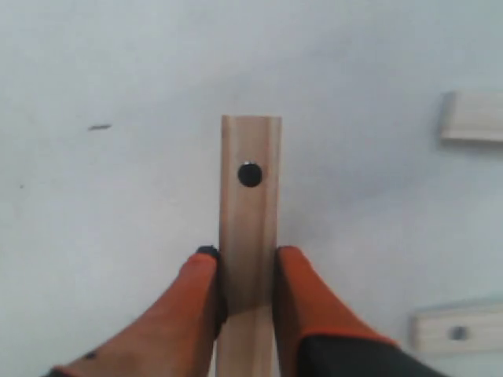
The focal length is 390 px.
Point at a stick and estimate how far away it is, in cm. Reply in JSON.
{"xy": [250, 137], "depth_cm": 10.0}
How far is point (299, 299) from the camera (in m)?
0.082
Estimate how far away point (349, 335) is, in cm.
6.7
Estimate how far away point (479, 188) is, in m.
0.162
